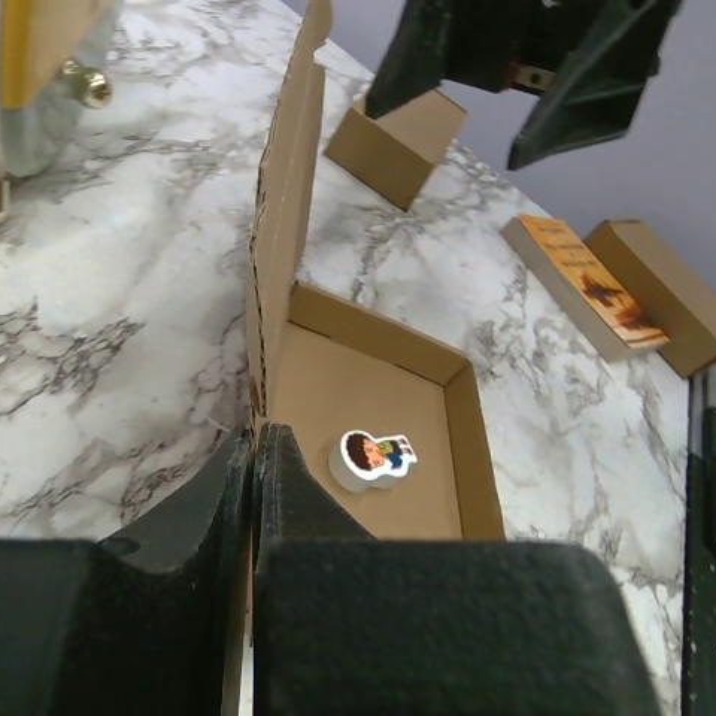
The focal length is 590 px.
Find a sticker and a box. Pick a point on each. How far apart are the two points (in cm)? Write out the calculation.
Sticker: pixel (366, 461), depth ≈ 31.4 cm
Box: pixel (704, 328), depth ≈ 57.1 cm
Difference in the image plane ≈ 38.0 cm
Depth difference = 57.1 − 31.4 = 25.7 cm
Straight-line distance = √(difference in the image plane² + depth difference²) = √(38.0² + 25.7²) = 45.9 cm
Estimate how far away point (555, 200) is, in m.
0.73
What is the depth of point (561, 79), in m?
0.26
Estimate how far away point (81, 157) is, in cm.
39.2
